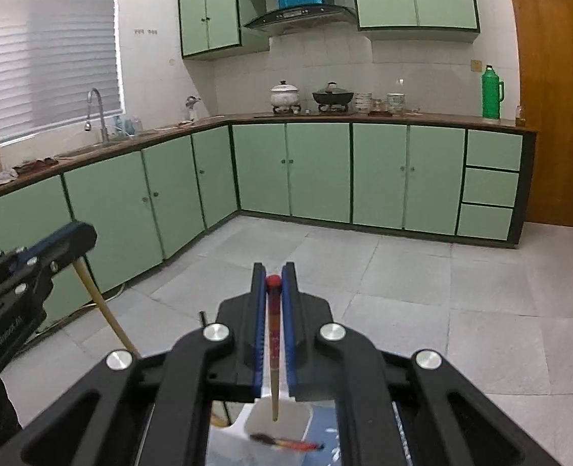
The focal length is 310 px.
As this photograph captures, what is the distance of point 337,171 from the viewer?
2.018 metres

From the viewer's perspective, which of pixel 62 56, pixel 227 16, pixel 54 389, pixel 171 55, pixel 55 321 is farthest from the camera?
pixel 171 55

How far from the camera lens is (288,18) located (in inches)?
69.27

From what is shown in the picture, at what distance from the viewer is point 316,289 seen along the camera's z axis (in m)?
1.587

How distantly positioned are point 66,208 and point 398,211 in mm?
1931

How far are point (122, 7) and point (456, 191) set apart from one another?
2686 mm

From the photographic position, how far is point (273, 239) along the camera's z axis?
83.63 inches

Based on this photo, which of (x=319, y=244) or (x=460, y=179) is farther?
(x=319, y=244)

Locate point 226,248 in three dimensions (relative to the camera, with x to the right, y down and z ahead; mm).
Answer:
(-401, 108, 2045)

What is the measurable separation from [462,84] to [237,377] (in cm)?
245.2

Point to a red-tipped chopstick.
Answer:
(273,352)

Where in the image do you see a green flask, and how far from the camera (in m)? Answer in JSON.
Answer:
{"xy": [492, 91], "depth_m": 1.387}

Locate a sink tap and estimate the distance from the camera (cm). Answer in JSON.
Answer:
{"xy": [103, 129], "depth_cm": 167.3}

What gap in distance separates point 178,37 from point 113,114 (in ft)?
3.156

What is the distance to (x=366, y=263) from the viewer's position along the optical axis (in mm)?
1757

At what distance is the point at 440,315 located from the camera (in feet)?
4.237

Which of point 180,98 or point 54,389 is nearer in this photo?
point 54,389

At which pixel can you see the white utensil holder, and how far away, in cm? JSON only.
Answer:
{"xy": [282, 463], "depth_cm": 31.7}

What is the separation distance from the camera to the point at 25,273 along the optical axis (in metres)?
0.121

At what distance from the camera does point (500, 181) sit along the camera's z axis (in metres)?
1.537

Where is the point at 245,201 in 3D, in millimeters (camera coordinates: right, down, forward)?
(-333, -252, 2486)
